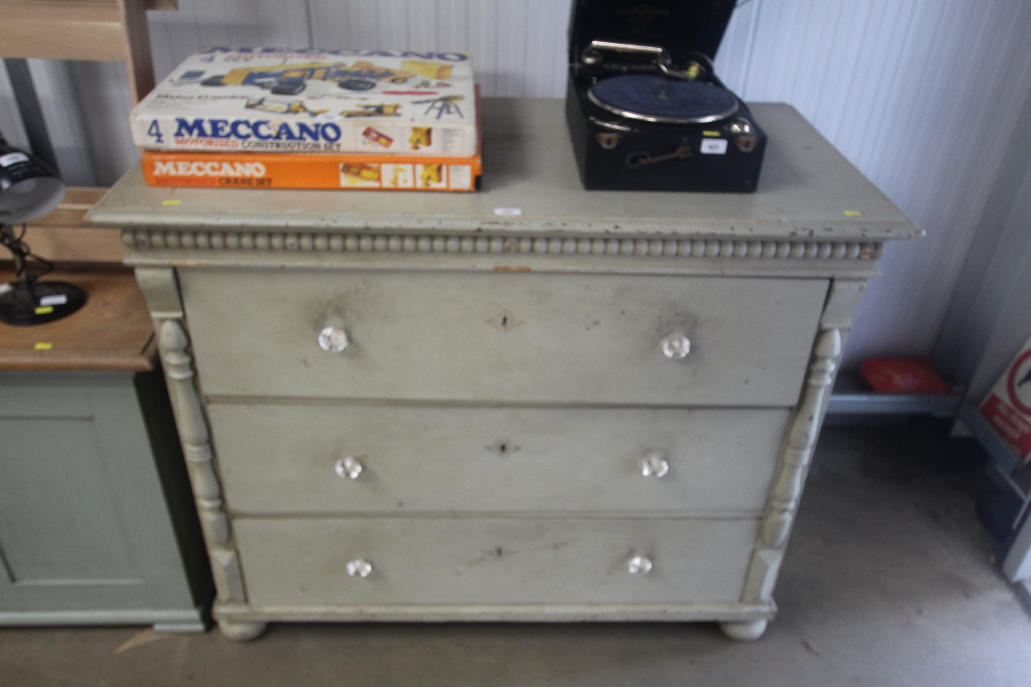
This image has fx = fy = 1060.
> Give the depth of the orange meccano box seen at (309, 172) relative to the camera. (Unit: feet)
Looking through the camera, the orange meccano box seen at (309, 172) is about 4.7 feet away.
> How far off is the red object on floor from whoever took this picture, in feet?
From the look of it, the red object on floor is 7.3 feet from the camera.
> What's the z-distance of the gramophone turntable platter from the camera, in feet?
The distance from the camera to the gramophone turntable platter comes out to 5.0 feet.
